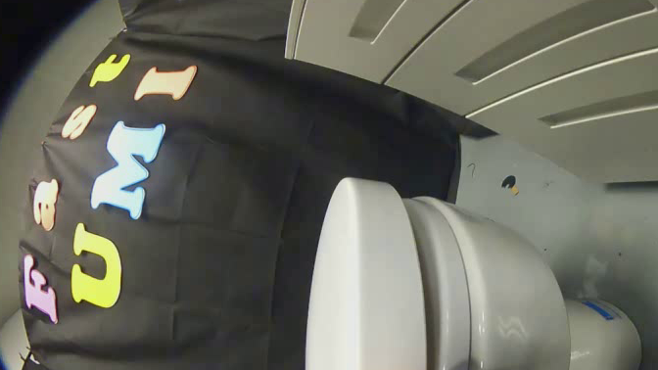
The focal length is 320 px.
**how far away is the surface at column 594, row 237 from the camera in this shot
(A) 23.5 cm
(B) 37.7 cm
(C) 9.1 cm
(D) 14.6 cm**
(B)

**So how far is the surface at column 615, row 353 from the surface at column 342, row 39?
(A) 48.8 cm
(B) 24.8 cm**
(A)

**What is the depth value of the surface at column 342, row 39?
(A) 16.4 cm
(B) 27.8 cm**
(B)

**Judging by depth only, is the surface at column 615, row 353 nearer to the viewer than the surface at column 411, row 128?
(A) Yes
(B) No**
(A)

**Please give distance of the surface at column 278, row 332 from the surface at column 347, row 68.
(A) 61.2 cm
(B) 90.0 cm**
(B)

